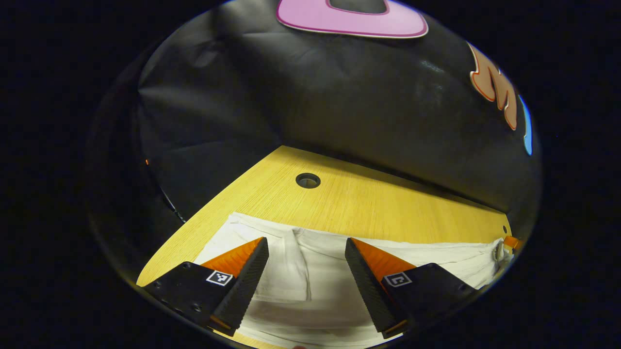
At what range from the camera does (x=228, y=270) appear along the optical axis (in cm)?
6.9

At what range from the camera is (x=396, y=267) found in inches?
2.85

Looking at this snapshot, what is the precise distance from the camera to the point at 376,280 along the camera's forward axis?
0.06 metres

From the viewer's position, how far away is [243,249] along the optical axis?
10.0cm

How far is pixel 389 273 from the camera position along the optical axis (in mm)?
68
